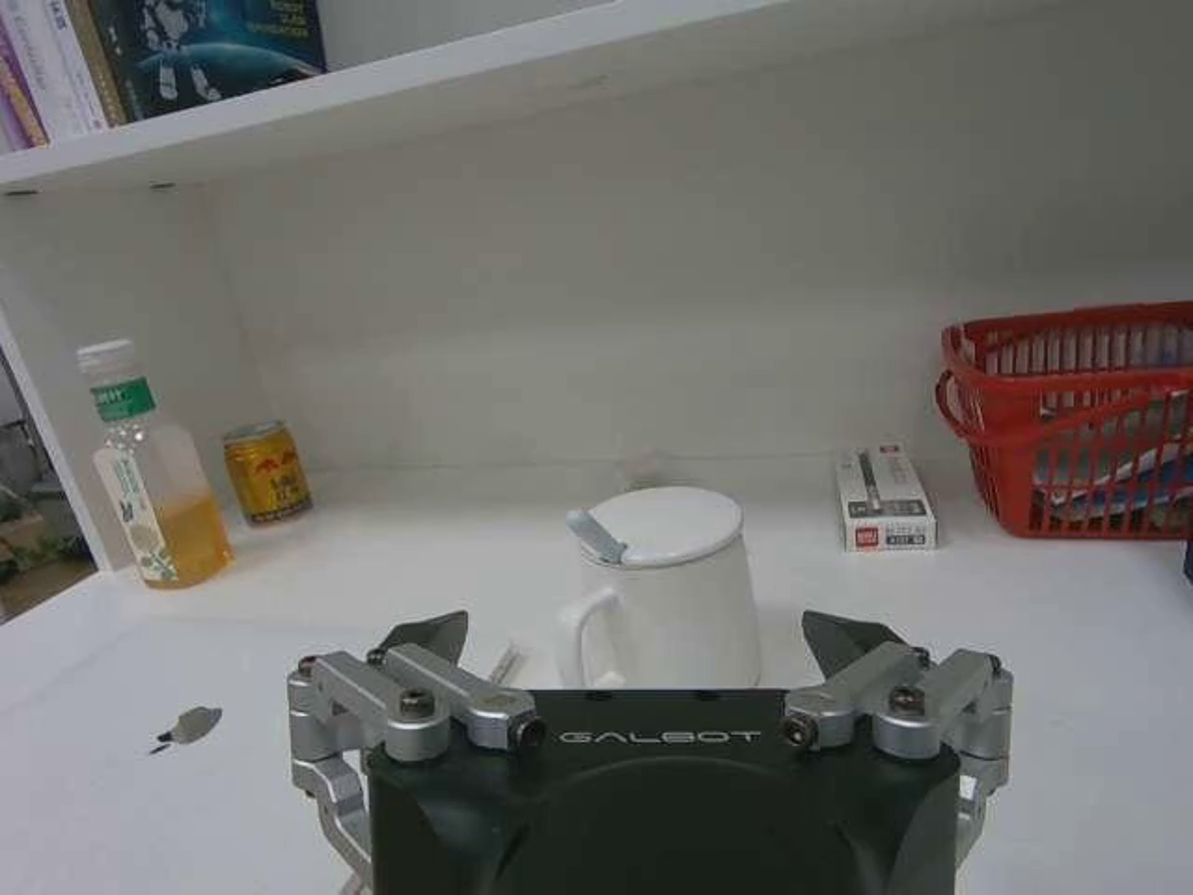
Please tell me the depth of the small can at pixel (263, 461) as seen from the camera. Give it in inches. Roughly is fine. 27in
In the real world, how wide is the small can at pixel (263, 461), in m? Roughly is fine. 0.06m
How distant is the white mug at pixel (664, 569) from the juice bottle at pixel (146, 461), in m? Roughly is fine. 0.45m
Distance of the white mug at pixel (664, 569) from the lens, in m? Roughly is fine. 0.34m
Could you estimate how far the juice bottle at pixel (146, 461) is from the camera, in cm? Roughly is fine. 57cm
